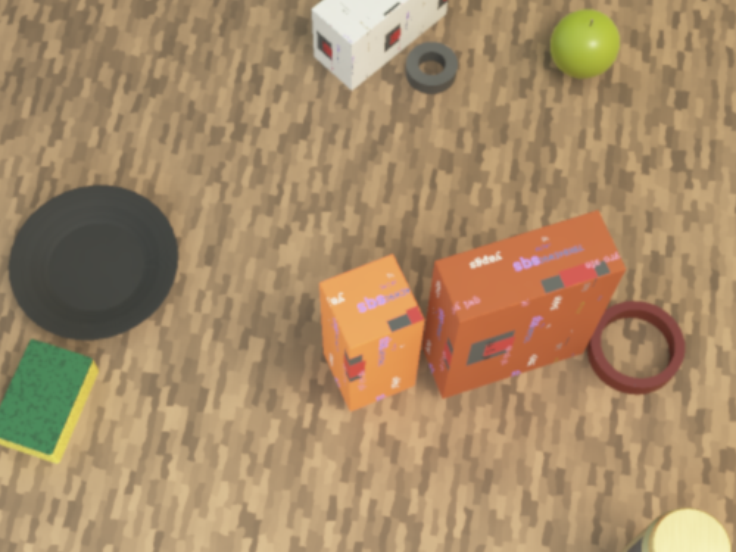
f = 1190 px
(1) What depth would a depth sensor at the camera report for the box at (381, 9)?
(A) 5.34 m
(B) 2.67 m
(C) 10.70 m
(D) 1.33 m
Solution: D
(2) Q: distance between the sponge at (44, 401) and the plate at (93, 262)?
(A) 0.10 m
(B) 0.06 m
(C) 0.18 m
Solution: C
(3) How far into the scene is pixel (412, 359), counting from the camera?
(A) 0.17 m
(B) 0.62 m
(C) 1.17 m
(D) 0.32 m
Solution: C
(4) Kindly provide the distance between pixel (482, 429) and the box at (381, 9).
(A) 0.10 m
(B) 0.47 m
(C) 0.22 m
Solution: B
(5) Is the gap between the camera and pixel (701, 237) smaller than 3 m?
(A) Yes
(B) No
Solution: A
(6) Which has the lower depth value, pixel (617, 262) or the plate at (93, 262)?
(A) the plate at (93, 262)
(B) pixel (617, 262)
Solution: B
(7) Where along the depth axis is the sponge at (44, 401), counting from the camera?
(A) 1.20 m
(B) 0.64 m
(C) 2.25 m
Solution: A
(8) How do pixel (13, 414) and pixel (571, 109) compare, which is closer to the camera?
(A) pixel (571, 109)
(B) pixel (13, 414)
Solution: B
